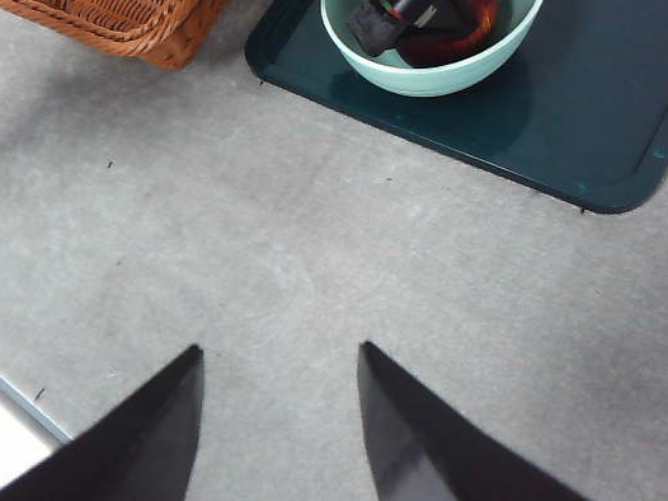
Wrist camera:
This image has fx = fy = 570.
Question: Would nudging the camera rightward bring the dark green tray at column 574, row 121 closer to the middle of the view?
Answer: yes

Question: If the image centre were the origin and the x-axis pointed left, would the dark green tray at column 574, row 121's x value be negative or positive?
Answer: negative

